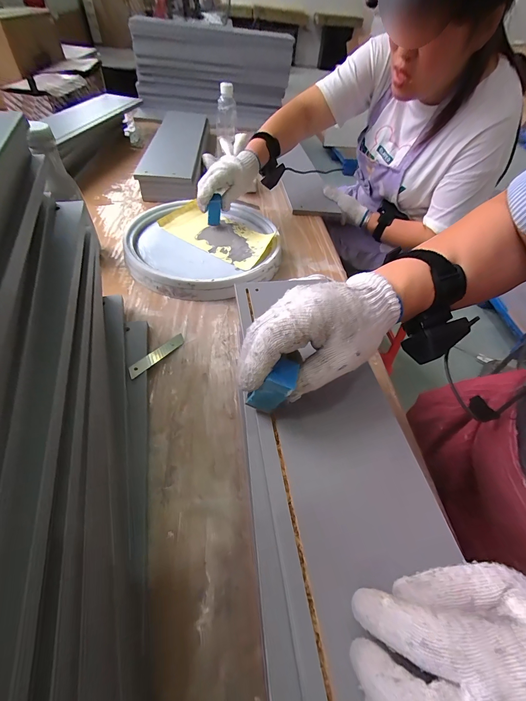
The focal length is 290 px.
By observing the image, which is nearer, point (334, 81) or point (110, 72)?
point (334, 81)

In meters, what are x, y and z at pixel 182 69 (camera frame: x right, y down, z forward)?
(-0.337, -1.179, 1.232)

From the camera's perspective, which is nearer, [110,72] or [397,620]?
[397,620]

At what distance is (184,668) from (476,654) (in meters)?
0.21

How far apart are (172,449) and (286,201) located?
0.65 m

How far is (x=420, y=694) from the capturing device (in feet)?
0.44

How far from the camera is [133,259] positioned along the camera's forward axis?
0.51m

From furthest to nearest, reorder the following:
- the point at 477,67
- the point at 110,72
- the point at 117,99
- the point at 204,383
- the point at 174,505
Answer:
the point at 110,72
the point at 117,99
the point at 477,67
the point at 204,383
the point at 174,505

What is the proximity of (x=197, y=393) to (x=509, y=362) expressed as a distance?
5.179ft

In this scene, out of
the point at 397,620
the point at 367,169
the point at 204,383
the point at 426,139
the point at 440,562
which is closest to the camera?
the point at 397,620

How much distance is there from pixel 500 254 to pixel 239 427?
323mm

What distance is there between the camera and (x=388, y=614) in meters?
0.16

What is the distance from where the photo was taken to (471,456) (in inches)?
16.53

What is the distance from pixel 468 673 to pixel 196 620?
0.670 feet

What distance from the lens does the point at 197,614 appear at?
0.25m

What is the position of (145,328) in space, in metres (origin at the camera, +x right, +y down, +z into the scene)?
(-0.180, -0.034, 0.447)

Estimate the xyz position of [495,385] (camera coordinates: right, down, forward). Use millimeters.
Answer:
(395, 59, 500)

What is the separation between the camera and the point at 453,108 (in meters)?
0.59

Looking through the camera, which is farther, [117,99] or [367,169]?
[117,99]

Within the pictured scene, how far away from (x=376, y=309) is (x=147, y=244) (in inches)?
19.07

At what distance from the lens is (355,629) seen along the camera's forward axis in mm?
174

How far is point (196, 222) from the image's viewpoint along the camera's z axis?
0.64 metres

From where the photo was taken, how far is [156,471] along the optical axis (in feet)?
1.05
